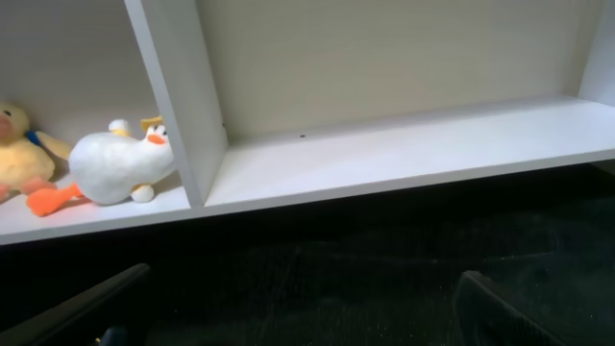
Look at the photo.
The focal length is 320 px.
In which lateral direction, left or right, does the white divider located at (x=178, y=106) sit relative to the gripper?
Left.
